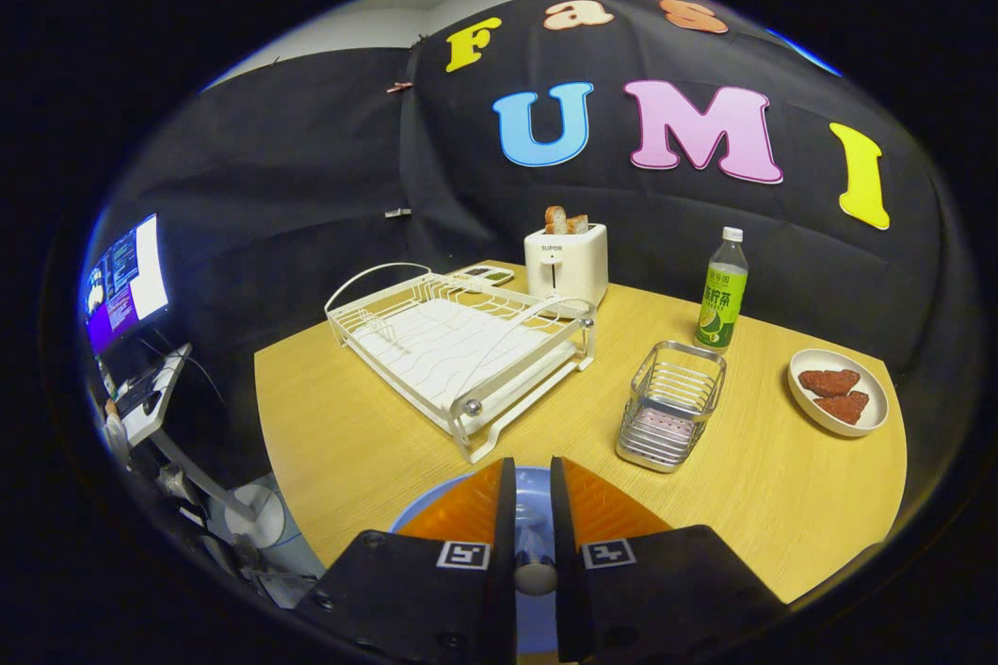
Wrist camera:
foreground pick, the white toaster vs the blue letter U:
the white toaster
